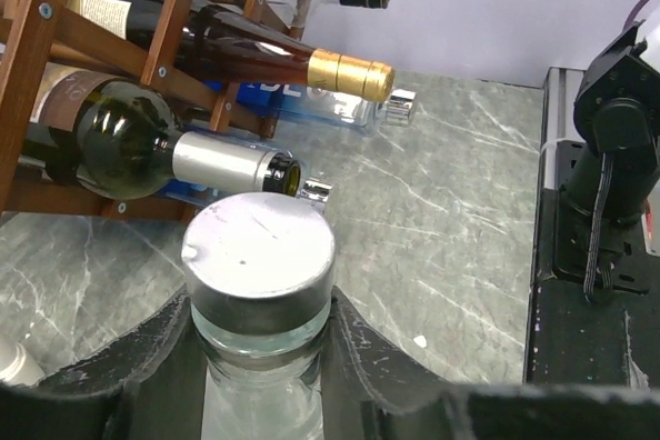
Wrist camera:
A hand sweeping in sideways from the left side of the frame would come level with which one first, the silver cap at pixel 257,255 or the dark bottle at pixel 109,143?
the dark bottle
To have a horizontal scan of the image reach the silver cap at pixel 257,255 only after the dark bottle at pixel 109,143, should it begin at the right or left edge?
left
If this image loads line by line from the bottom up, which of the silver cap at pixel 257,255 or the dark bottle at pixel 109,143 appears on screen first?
the silver cap
